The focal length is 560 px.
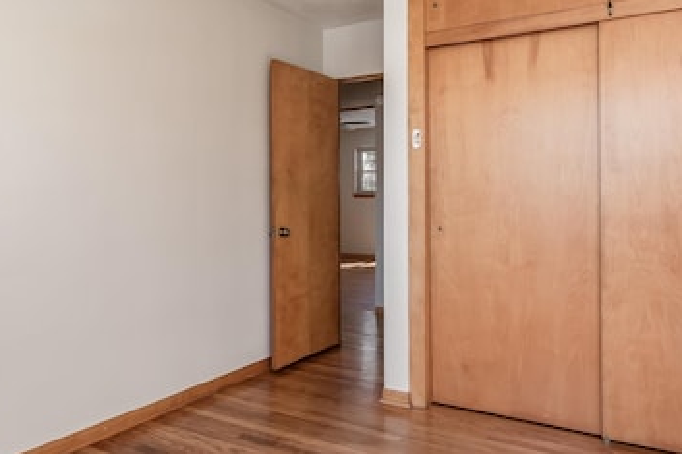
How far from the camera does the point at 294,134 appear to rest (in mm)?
3887

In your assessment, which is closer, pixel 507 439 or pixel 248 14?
pixel 507 439

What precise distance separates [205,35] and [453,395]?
2520 millimetres

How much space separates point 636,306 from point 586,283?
240 mm

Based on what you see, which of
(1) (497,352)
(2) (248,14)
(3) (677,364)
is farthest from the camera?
(2) (248,14)

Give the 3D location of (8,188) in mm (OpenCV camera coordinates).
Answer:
(-1397, -167, 2379)

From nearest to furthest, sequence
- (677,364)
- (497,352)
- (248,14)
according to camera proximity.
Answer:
(677,364)
(497,352)
(248,14)

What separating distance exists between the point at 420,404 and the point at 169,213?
5.75 ft

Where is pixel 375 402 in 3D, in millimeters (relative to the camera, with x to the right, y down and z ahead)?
(202, 1000, 3240)

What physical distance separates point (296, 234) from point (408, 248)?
1.08 meters

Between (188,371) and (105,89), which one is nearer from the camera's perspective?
(105,89)

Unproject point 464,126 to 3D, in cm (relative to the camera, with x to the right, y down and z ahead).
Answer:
(67, -55, 298)

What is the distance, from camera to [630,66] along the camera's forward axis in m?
2.53

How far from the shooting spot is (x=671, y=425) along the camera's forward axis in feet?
8.29

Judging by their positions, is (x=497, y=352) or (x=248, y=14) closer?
(x=497, y=352)

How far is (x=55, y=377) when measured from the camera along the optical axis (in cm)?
259

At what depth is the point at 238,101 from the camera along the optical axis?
3570 mm

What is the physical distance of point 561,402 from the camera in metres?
2.81

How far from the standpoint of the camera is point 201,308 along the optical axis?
11.0 feet

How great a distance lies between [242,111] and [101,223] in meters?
1.23

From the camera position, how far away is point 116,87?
2812 mm

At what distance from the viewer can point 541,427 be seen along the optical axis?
2.85m

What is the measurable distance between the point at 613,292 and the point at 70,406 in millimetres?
2593
